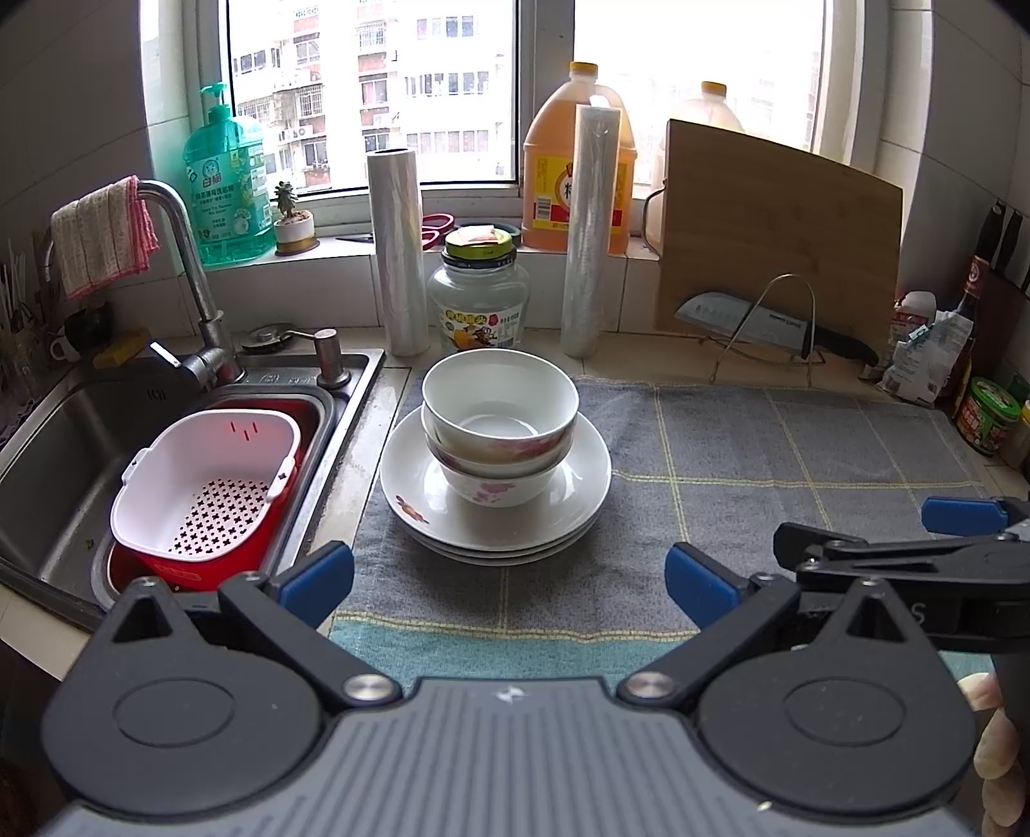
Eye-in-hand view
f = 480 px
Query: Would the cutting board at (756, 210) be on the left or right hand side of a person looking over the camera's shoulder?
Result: Right.
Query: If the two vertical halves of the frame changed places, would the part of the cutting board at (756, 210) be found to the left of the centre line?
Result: Yes.
